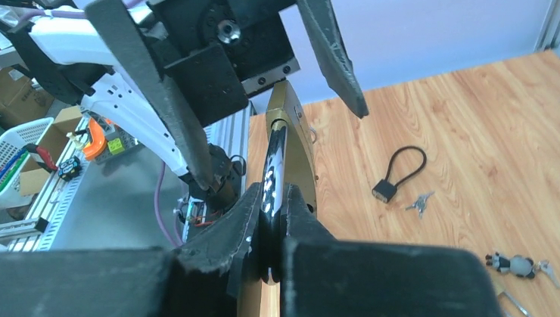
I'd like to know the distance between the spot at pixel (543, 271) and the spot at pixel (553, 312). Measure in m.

0.053 m

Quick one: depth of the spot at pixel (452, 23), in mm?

713 mm

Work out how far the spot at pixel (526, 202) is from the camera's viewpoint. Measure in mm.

518 mm

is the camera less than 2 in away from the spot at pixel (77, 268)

yes

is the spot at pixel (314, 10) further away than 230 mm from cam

no

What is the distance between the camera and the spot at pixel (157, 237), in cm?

67.6 cm

